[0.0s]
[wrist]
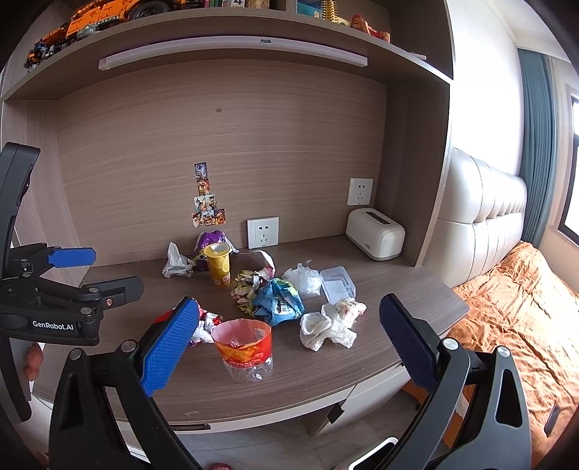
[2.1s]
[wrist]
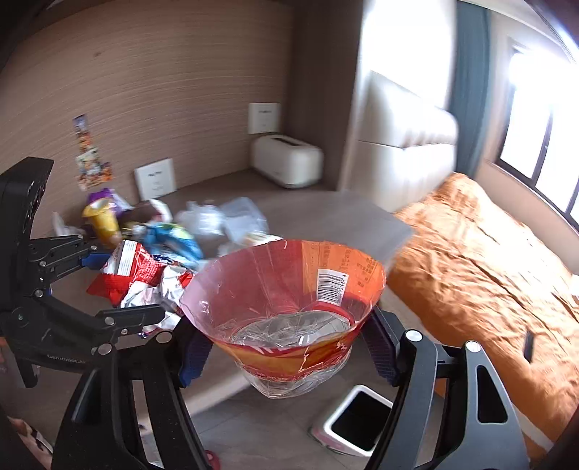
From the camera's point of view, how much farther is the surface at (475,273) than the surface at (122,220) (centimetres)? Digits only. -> 32.2
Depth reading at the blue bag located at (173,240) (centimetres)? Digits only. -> 24.5
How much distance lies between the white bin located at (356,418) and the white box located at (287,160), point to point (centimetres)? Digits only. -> 96.7
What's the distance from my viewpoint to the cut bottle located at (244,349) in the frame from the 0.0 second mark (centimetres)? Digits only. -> 23.6
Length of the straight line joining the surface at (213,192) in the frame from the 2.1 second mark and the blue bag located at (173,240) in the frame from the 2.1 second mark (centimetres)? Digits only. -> 25.8
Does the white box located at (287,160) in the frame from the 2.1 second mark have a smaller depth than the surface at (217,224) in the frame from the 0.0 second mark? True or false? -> true
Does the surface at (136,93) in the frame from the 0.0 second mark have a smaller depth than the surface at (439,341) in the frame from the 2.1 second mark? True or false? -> true
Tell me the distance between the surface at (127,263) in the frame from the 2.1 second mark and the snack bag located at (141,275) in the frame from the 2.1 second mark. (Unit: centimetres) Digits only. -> 1.7
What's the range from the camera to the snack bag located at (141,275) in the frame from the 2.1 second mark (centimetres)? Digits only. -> 15.8
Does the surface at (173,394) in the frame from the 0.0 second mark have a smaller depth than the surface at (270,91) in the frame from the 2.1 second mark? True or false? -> true
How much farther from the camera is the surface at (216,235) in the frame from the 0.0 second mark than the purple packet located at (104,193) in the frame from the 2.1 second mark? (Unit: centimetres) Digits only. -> 19.2
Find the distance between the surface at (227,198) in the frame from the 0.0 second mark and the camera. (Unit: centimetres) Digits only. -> 53.1
